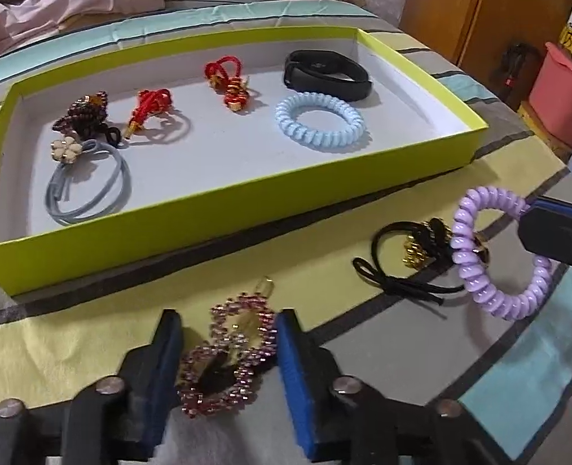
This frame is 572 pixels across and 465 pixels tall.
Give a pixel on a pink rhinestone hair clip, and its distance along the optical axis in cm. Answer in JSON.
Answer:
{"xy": [228, 360], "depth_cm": 11.6}

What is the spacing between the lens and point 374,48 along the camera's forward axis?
0.251 metres

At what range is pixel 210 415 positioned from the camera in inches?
4.10

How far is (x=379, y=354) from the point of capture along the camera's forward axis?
0.128m

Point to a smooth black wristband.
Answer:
(328, 75)

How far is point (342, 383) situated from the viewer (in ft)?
0.266

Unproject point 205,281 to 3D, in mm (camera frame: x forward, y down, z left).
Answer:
(135, 20, 32)

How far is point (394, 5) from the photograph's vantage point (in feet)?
4.440

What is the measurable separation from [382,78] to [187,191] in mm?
194

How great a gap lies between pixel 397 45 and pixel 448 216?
0.828ft

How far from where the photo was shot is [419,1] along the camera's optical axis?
109.5 centimetres

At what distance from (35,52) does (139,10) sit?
89.3 centimetres

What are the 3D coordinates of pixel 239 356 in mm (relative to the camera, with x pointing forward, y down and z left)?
(116, 44, 16)

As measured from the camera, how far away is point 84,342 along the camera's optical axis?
0.110 metres

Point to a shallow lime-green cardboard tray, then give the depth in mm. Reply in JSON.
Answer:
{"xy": [234, 224], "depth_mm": 143}

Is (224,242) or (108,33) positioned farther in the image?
(108,33)

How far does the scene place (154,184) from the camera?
15.9 cm

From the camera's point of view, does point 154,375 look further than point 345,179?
No

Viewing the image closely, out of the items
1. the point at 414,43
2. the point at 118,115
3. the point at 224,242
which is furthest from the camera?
the point at 414,43
